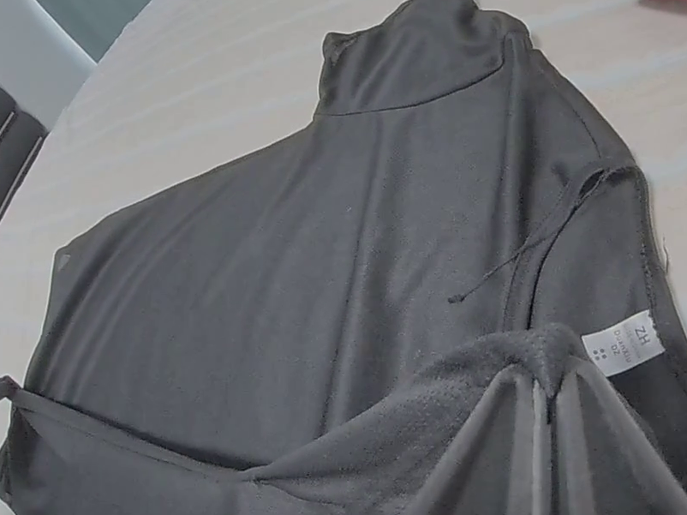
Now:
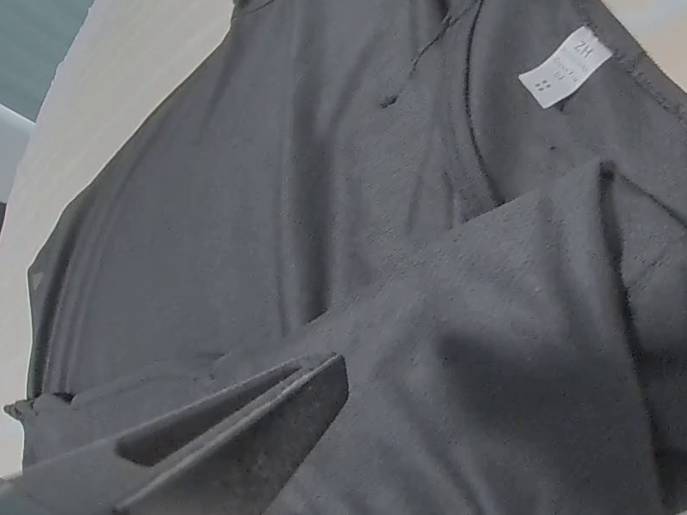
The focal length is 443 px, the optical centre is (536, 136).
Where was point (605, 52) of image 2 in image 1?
[659, 347]
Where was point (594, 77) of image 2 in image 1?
[645, 365]
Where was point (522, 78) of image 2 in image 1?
[584, 339]
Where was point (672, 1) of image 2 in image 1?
out of view
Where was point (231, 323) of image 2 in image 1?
[271, 435]
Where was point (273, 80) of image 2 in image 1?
[348, 210]
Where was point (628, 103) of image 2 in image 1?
[665, 397]
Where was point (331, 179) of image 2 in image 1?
[391, 352]
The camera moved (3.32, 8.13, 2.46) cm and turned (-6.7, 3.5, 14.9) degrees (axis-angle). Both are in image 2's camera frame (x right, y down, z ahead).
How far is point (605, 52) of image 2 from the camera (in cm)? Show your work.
In image 1: (659, 347)
Lens distortion: too large to triangulate
Depth ≈ 16.0 cm
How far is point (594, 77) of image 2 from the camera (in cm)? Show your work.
In image 1: (645, 365)
Lens distortion: too large to triangulate
Depth ≈ 15.7 cm
